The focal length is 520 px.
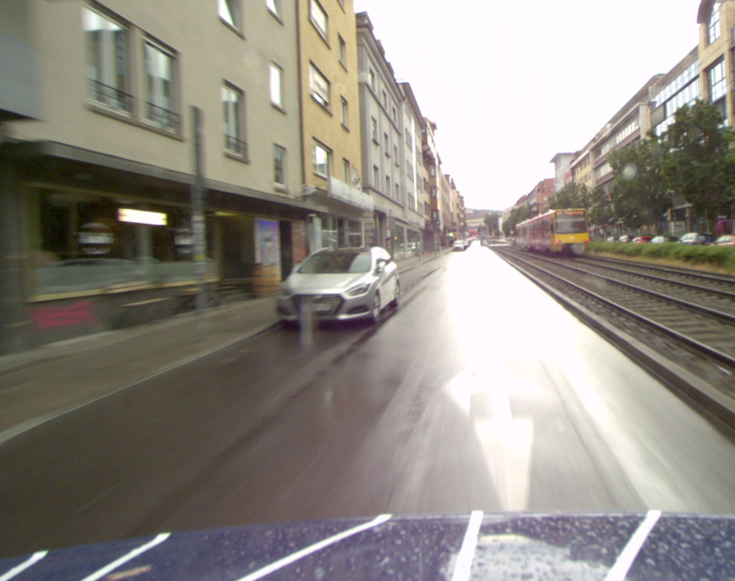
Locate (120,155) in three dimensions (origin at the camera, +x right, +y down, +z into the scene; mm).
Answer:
(-4370, -2554, 10734)

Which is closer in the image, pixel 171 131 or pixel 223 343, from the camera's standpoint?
pixel 223 343

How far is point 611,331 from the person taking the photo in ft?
27.9

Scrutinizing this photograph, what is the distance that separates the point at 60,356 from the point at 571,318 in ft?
28.7

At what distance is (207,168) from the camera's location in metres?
13.5

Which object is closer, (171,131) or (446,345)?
(446,345)

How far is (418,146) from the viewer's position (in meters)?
52.6

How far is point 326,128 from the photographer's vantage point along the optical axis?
22.0 meters

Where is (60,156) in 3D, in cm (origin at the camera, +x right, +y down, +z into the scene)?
(-416, -192, 836)

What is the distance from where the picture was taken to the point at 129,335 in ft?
35.2

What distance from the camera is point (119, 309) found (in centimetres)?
1071

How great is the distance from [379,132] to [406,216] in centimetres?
1094

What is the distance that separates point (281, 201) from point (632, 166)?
4207 centimetres

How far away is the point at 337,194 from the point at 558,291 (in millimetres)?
9474

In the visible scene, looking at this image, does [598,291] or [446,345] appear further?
[598,291]

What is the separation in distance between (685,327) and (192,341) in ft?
29.6

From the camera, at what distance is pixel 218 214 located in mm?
13759

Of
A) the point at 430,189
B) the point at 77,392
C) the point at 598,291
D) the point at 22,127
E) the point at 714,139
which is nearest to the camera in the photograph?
the point at 77,392

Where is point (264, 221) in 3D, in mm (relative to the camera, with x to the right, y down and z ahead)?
(-2738, -2018, 15914)

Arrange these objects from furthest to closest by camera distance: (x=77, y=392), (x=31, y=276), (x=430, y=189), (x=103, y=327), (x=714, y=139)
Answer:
(x=430, y=189), (x=714, y=139), (x=103, y=327), (x=31, y=276), (x=77, y=392)

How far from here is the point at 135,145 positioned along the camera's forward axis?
1113 cm

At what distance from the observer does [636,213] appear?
171 feet

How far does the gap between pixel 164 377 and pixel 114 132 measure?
548 cm
